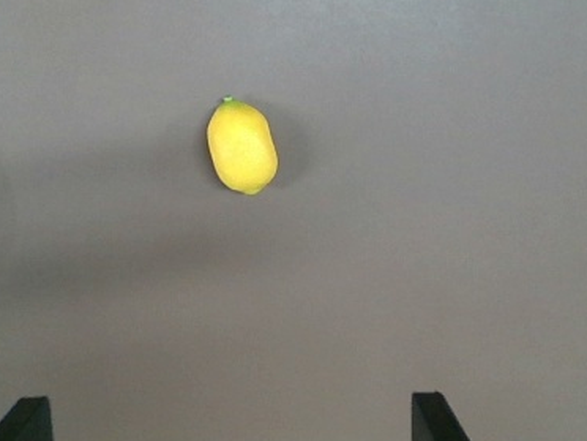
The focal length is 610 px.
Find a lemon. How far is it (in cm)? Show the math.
Pixel: (240, 141)
Endpoints: (227, 96), (255, 194)
Span in the image = sqrt((255 - 227)^2 + (194 - 96)^2) = 102 px
Real span: about 9.4 cm
Depth = focal length * real span / span in the image = 610 * 9.4 / 102 = 56.2 cm
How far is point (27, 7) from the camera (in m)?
0.577
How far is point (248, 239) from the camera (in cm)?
62.6
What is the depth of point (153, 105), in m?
0.597
